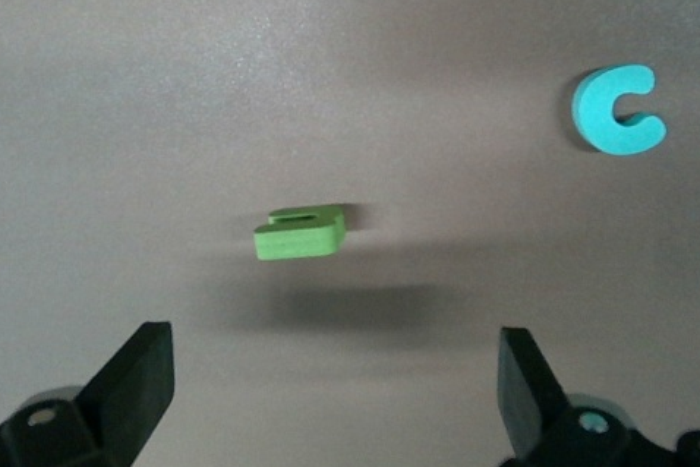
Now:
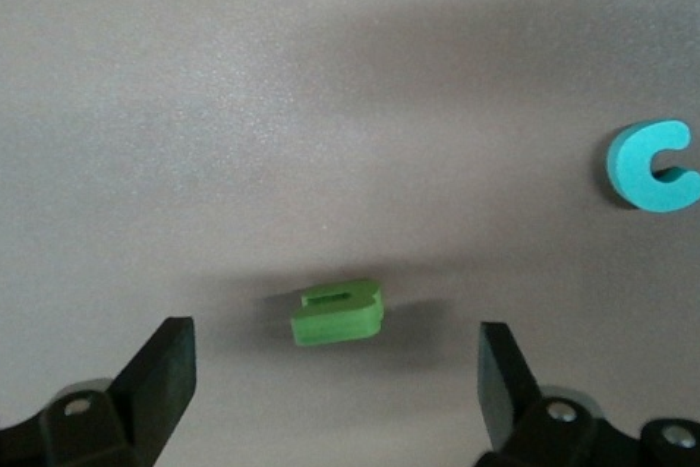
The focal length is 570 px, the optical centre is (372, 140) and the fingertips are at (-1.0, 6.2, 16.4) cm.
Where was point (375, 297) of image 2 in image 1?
[337, 220]
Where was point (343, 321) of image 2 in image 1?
[304, 238]
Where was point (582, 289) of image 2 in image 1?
[540, 227]
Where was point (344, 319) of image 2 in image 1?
[305, 237]
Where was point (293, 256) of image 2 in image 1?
[272, 199]
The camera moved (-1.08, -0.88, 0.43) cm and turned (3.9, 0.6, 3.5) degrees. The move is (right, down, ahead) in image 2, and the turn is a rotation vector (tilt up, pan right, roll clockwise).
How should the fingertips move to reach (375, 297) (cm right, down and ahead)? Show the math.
In image 1: (337, 220)
Lens distortion: small
Without the rotation = (337, 220) rotated by (-3.9, -0.6, -3.5) degrees = (337, 262)
Parallax in x = 337 − 375 = -38 px
Pixels from centre = 337 − 372 = -35 px
Depth = (focal length × move right − pixels from centre × move ahead) / parallax = (570 × (-1.08) − (-35) × 0.43) / (-38) = (-615.6 − (-15.05)) / (-38) = -600.55 / (-38) = 15.8 cm
Right of the camera = (x − centre x) × depth / focal length = (375 − 372) × 15.8 / 570 = 0.1 cm
Down from the camera = (y − centre y) × depth / focal length = (297 − 140) × 15.8 / 570 = 4.4 cm
From the fingertips = (right, down, depth) − fingertips = (0.1, 4.4, 15.8) − (-1.0, 6.2, 16.4) = (1.1, -1.8, -0.6) cm
Between the fingers? no
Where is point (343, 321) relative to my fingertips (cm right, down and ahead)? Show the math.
In image 1: (304, 238)
Lens distortion: small
Without the rotation = (304, 238) rotated by (-3.9, -0.6, -3.5) degrees = (304, 283)
Parallax in x = 304 − 343 = -39 px
Pixels from centre = 304 − 372 = -68 px
Depth = (focal length × move right − pixels from centre × move ahead) / parallax = (570 × (-1.08) − (-68) × 0.43) / (-39) = (-615.6 − (-29.24)) / (-39) = -586.36 / (-39) = 15.0 cm
Right of the camera = (x − centre x) × depth / focal length = (343 − 372) × 15.0 / 570 = -0.8 cm
Down from the camera = (y − centre y) × depth / focal length = (321 − 140) × 15.0 / 570 = 4.8 cm
From the fingertips = (right, down, depth) − fingertips = (-0.8, 4.8, 15.0) − (-1.0, 6.2, 16.4) = (0.2, -1.4, -1.4) cm
Between the fingers? maybe
